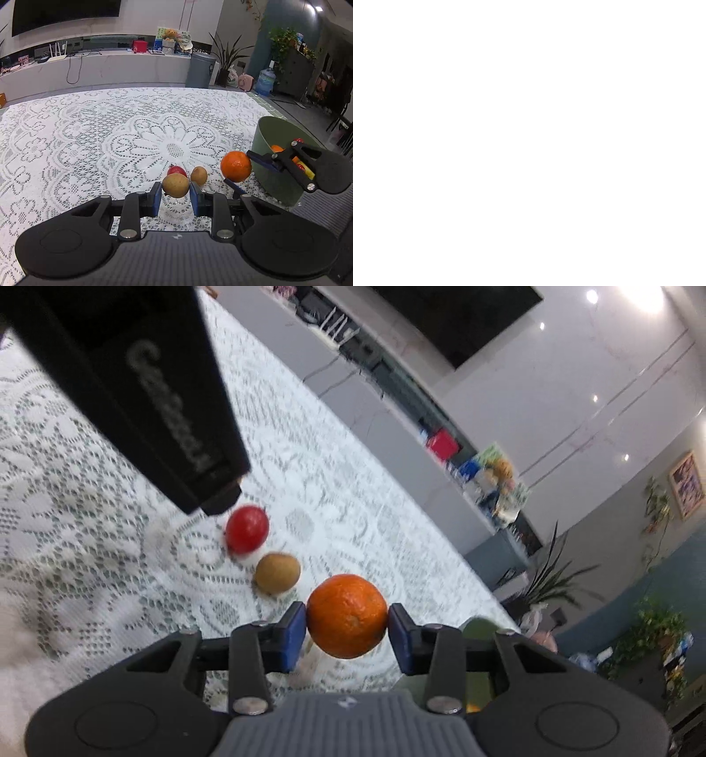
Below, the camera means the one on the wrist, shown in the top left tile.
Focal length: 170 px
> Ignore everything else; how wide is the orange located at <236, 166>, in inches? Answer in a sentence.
The real width of the orange located at <236, 166> is roughly 1.6 inches.
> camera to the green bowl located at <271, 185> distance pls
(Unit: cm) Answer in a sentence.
The depth of the green bowl located at <271, 185> is 22.0 centimeters.
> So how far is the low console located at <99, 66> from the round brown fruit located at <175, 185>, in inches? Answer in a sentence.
distance from the low console located at <99, 66> to the round brown fruit located at <175, 185> is roughly 62.0 inches
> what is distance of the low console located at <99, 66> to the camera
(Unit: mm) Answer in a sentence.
The low console located at <99, 66> appears at a camera distance of 1290 millimeters.
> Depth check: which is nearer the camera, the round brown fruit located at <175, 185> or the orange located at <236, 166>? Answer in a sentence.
Between the round brown fruit located at <175, 185> and the orange located at <236, 166>, the one more in the foreground is the round brown fruit.
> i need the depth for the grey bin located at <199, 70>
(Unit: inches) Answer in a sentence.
The grey bin located at <199, 70> appears at a camera distance of 59.1 inches.
